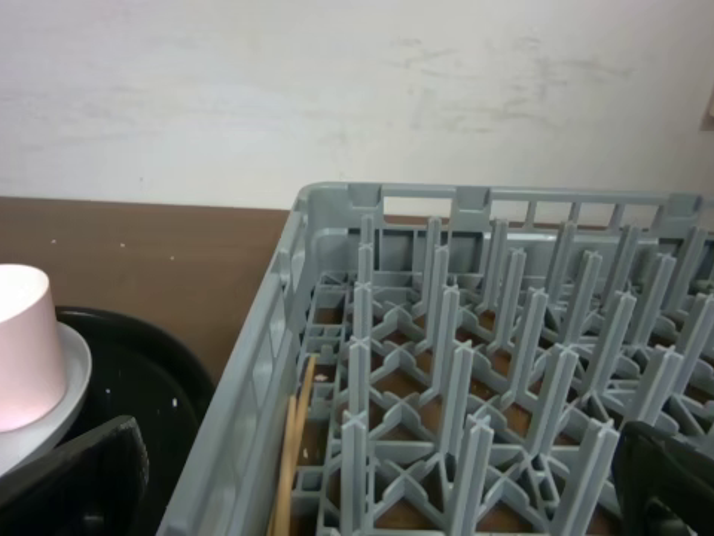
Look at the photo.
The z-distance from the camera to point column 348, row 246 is 0.456 meters.
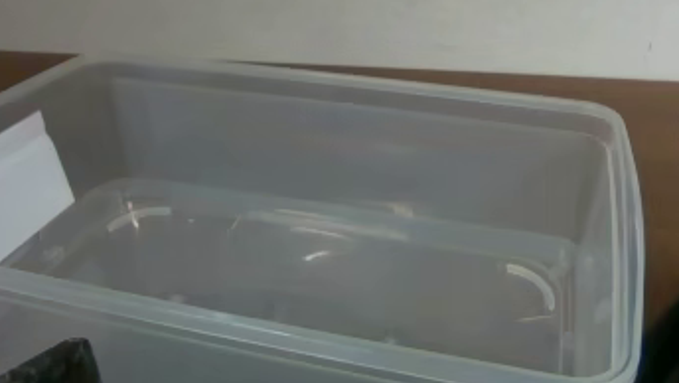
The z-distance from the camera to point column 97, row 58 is 0.397 meters.
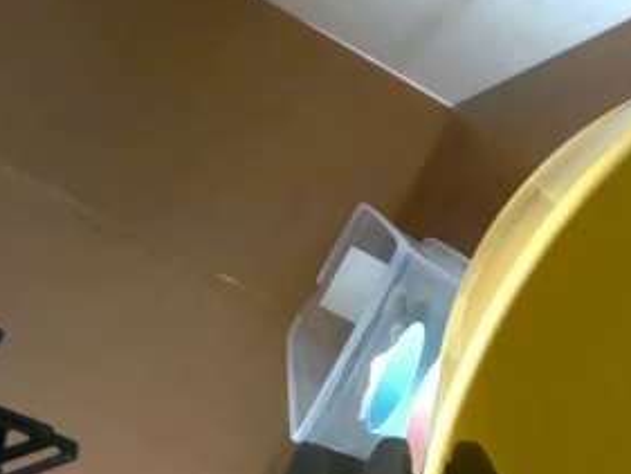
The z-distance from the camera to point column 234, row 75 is 1.129 meters.
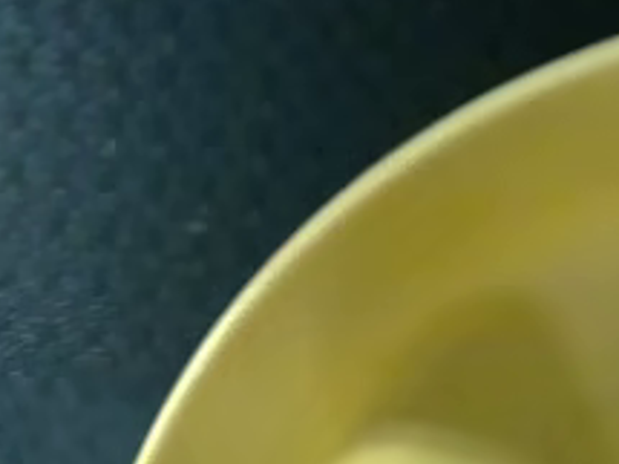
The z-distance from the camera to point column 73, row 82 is 0.126 meters.
